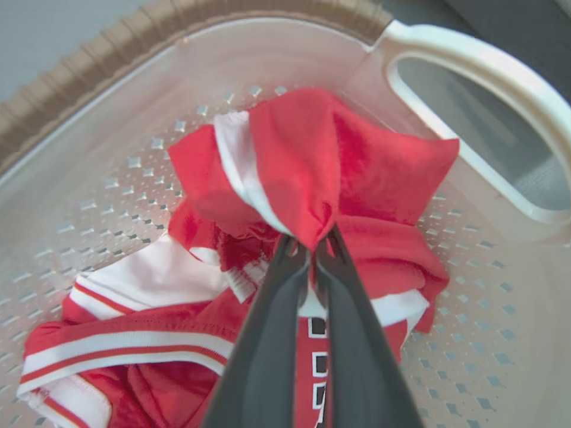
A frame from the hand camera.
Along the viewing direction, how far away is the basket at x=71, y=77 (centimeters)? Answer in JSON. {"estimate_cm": 7.8}
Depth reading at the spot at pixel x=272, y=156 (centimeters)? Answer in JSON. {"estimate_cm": 11.1}
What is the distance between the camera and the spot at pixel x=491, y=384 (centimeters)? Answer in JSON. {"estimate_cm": 15.2}
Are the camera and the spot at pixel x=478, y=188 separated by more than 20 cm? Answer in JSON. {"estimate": false}
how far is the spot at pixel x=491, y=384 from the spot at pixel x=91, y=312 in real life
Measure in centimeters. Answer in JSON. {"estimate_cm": 22.2}
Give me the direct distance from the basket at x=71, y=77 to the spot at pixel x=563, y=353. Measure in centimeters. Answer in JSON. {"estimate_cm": 22.1}
